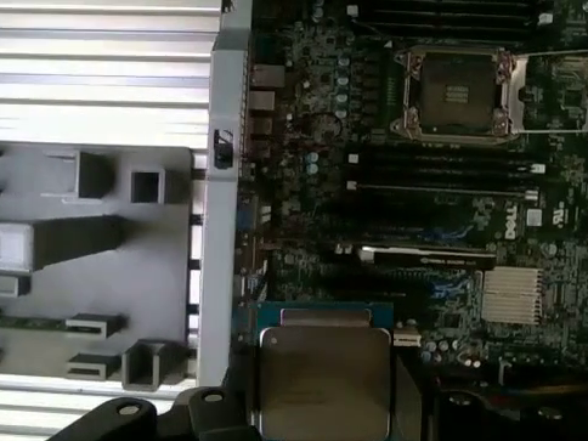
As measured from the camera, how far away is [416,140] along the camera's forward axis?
38.6 cm

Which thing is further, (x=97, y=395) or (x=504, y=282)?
(x=97, y=395)

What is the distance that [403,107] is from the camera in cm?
38.4

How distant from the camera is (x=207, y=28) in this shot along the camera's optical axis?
41.0 centimetres

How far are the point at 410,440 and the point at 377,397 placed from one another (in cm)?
3.0

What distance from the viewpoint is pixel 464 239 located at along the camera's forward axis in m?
0.390

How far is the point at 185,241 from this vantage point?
0.415 m

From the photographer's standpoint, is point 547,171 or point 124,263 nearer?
point 547,171

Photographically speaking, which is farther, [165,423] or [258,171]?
[258,171]

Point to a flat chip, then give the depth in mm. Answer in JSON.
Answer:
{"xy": [323, 380], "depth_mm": 158}

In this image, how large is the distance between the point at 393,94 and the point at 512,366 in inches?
9.45

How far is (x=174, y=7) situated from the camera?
411 mm

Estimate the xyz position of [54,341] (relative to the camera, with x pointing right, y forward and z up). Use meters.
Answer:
(-0.212, 0.420, -0.108)

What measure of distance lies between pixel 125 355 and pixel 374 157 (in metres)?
0.255

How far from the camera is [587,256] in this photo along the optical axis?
0.389 metres

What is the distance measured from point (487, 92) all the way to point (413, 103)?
5.9 cm

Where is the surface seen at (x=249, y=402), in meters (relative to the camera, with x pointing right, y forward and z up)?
(-0.012, 0.130, -0.049)

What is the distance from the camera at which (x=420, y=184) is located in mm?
388
